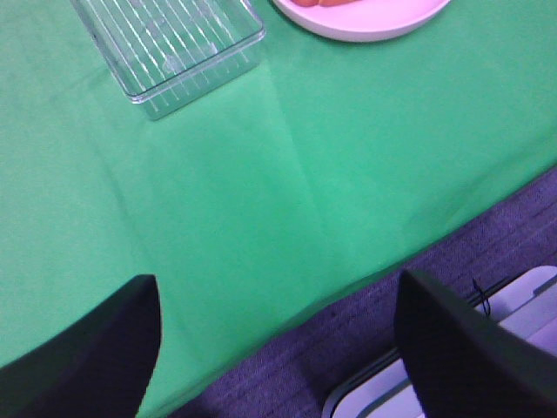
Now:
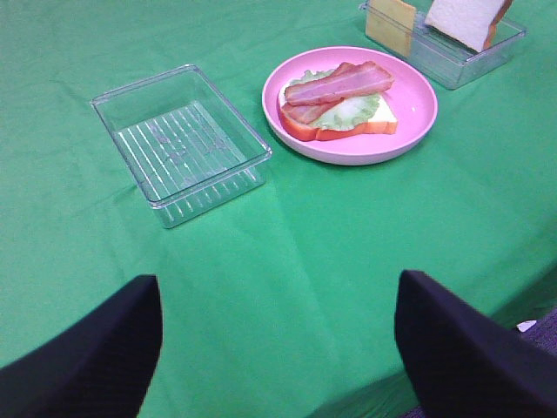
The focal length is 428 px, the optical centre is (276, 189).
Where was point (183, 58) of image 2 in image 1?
out of view
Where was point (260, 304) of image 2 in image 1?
[256, 204]
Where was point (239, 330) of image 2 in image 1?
[236, 231]
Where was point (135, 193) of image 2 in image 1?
[110, 77]
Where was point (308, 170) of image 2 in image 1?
[308, 47]
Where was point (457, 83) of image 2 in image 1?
out of view
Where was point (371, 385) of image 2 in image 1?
[362, 281]
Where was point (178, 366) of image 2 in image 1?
[178, 265]
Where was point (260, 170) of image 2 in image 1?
[254, 48]
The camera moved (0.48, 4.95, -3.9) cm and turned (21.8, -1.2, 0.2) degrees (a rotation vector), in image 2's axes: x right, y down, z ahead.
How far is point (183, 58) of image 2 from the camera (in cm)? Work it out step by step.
Same point in image 1: out of view, so can't triangulate
Estimated depth ~ 63.6 cm
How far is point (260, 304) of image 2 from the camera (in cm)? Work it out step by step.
Same point in image 1: (256, 204)
Lens distortion: small
Without the rotation = (256, 204) rotated by (-21.8, 1.2, -0.2) degrees = (264, 378)
Shift in y = 378 - 304 = 74 px
Pixels from centre = 378 - 189 = 189 px
Depth = (focal length * move down - pixels from centre * move ahead) / shift = (428 * 4.95 - 189 * (-3.9)) / 74 = (2118.6 - (-737.1)) / 74 = 2855.7 / 74 = 38.6 cm
